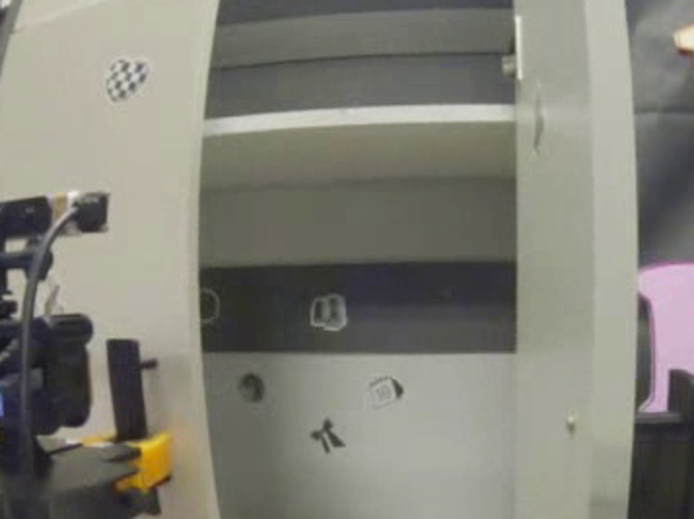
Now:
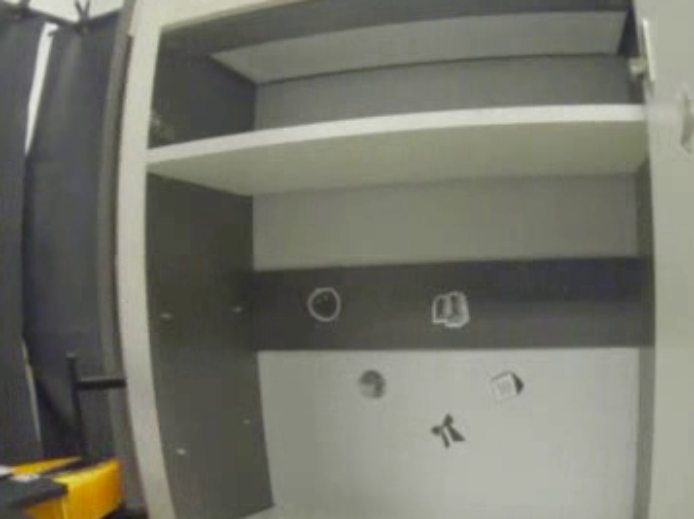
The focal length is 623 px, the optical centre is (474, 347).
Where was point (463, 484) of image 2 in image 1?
[339, 492]
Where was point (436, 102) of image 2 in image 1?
[319, 100]
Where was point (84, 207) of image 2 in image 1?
out of view
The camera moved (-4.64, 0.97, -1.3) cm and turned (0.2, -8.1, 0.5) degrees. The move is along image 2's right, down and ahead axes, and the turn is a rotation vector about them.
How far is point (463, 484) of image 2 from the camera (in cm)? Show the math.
In image 1: (339, 492)
Lens distortion: too large to triangulate
Depth by eye ≈ 86.9 cm
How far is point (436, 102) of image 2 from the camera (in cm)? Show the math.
In image 1: (319, 100)
Lens distortion: too large to triangulate
Depth by eye ≈ 74.5 cm
